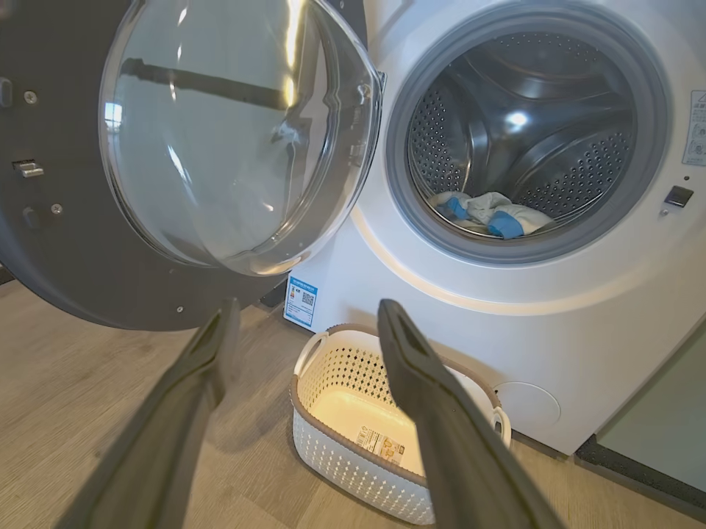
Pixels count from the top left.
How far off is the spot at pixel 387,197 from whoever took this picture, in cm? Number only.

60.2

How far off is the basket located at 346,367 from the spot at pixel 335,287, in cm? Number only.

15.3

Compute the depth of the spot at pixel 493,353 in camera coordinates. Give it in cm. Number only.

63.5

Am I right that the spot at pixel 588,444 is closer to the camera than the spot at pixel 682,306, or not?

No

